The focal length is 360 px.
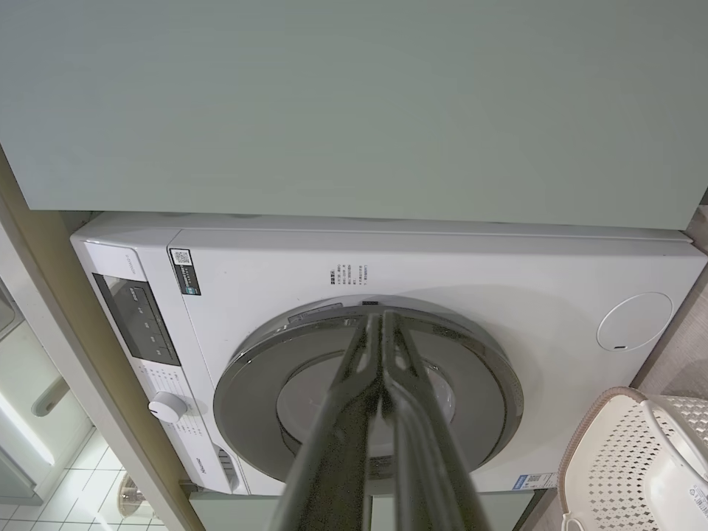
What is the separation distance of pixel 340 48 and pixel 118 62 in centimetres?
20.6

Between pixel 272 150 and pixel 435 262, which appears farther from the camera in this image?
pixel 435 262

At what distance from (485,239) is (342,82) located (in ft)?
0.799

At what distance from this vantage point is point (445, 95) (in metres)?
0.342

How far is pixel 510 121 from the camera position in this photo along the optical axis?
35.3 cm

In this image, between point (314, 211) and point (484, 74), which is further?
point (314, 211)

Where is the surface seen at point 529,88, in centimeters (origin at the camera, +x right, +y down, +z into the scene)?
(16.9, -17.1, 33.7)

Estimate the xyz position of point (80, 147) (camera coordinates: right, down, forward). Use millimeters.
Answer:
(-283, -122, 384)

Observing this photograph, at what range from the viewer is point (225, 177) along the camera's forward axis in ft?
1.286

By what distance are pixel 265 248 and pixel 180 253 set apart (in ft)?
0.356

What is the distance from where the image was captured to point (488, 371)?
1.620 ft

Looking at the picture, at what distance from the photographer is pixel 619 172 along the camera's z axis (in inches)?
14.91

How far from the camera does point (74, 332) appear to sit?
0.503 metres

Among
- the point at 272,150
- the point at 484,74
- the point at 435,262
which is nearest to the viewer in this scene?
the point at 484,74

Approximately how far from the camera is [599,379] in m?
0.559

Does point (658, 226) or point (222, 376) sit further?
point (222, 376)

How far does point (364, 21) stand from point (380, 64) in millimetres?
37

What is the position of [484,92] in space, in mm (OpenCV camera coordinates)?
(125, -167, 339)

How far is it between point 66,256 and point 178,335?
6.82 inches

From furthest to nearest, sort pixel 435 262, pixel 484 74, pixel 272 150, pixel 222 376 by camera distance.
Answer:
pixel 222 376
pixel 435 262
pixel 272 150
pixel 484 74

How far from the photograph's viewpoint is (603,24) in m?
0.307

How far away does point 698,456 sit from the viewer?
1.113ft

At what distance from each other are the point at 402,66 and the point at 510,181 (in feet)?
0.546
